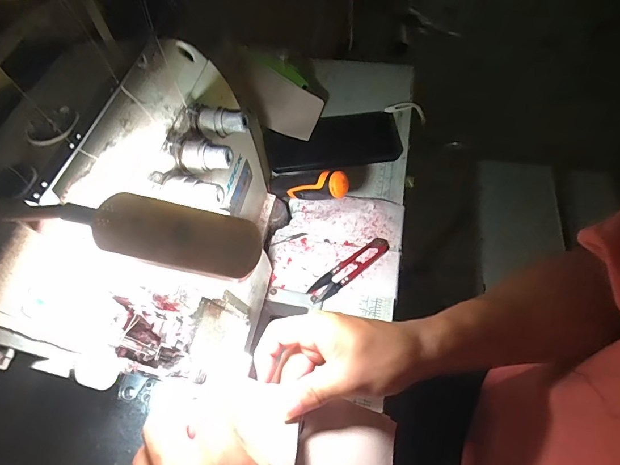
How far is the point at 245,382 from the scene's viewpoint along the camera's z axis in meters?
0.251

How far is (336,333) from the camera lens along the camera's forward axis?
24.8cm

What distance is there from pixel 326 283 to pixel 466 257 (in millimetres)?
843

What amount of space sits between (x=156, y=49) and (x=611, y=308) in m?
0.386

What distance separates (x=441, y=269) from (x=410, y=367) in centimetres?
97.9

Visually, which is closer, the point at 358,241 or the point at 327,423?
the point at 327,423

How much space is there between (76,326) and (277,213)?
0.922 ft

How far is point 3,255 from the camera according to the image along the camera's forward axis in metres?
0.159

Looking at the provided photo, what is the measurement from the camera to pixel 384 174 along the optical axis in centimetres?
47.5

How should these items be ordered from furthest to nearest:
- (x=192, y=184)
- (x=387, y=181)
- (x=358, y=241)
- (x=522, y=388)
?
(x=387, y=181), (x=358, y=241), (x=522, y=388), (x=192, y=184)

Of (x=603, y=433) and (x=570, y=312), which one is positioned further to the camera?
(x=570, y=312)

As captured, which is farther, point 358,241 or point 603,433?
point 358,241

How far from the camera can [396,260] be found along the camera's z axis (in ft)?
1.373

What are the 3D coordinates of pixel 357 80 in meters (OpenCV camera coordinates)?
(0.075, -0.245, 0.599)

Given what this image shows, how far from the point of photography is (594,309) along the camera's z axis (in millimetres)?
299

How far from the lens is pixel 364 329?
0.248 metres

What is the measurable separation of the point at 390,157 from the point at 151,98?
1.067 ft

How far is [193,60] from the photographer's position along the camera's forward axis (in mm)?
272

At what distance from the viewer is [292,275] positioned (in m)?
0.406

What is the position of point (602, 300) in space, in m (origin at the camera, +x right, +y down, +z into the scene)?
(0.231, 0.053, 0.300)

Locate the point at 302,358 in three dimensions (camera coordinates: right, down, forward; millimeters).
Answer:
(-5, 90, 266)

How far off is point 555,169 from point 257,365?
30.94 inches

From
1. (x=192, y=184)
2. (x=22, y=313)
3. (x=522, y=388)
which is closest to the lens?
(x=22, y=313)
